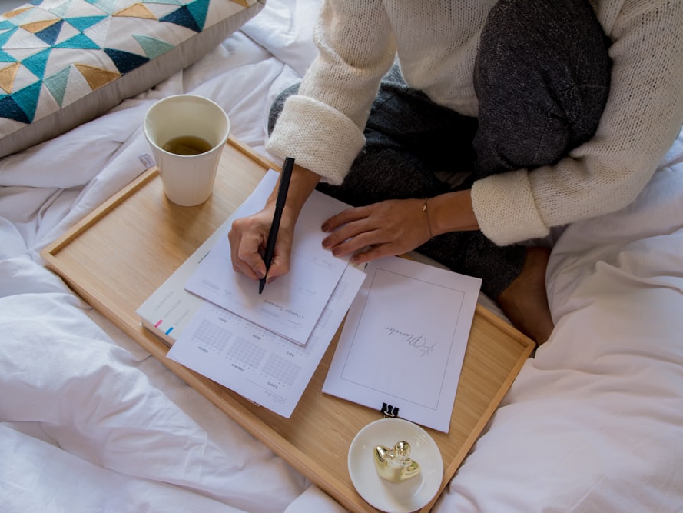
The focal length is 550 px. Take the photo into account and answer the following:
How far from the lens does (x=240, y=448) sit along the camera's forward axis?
0.73 metres

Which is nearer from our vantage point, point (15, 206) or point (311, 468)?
point (311, 468)

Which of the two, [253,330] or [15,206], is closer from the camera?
[253,330]

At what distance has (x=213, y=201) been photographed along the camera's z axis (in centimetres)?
89

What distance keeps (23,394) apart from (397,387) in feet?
1.52

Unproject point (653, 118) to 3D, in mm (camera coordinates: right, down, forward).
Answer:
(363, -160, 627)

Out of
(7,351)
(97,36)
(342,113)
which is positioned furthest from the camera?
(97,36)

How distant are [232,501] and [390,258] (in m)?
0.40

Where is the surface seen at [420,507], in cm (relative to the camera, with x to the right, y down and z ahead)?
(10, 30, 66)

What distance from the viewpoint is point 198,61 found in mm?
1099

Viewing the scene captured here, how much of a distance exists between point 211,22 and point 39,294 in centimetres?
58

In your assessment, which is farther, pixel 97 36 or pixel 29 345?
pixel 97 36

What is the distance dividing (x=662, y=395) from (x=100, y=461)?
69 centimetres

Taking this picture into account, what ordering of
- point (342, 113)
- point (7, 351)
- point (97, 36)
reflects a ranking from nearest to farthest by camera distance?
point (7, 351), point (342, 113), point (97, 36)

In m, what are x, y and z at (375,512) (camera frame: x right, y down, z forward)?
(0.04, 0.31, 0.66)

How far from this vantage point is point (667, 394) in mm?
638

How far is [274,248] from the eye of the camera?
756 mm

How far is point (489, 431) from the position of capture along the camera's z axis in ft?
2.39

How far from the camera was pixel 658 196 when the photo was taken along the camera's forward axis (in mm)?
818

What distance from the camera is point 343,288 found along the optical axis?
0.78m

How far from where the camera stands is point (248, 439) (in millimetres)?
737

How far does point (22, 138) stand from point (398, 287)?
63 centimetres

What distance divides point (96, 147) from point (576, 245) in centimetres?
79
